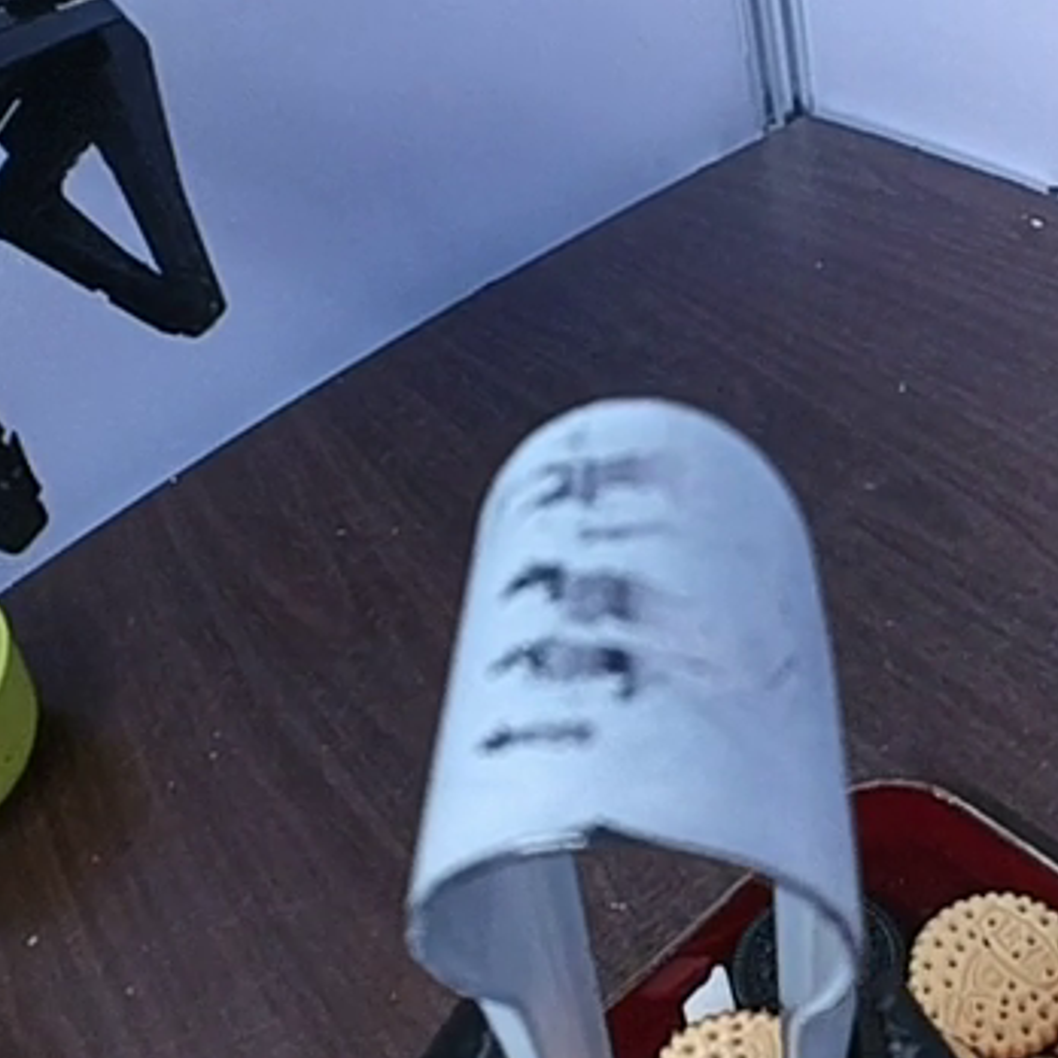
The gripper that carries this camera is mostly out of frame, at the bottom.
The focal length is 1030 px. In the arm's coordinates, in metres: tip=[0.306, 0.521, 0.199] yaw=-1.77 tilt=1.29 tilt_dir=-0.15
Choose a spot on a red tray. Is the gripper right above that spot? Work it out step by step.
Red tray: at (931, 849)
Going straight down, the gripper lands at: (688, 1022)
Error right in the picture ≈ 0.042 m
Error up in the picture ≈ 0.106 m
Picture right, in the arm's axes = (cos(yaw), sin(yaw)) = (cos(-1.77), sin(-1.77)) = (-0.198, -0.980)
Picture up, in the arm's axes = (-sin(yaw), cos(yaw)) = (0.980, -0.198)
Move = error right × picture right + error up × picture up = 0.042 × (-0.198, -0.980) + 0.106 × (0.980, -0.198) = (0.096, -0.062) m
Target = tip + move = (0.306, 0.521) + (0.096, -0.062) = (0.402, 0.459) m
Length of the move = √(0.096² + (-0.062)²) = 0.114 m
Lined up (within 0.02 m)? 0.114 ≥ 0.02, so no
